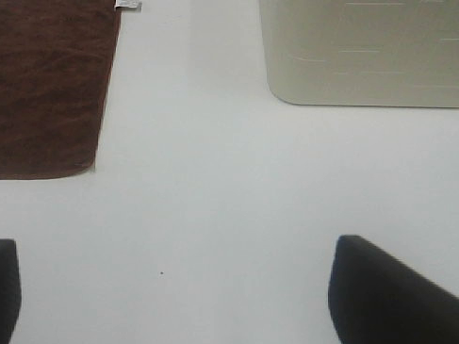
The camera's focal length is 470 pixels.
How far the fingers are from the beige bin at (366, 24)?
Around 35.2 cm
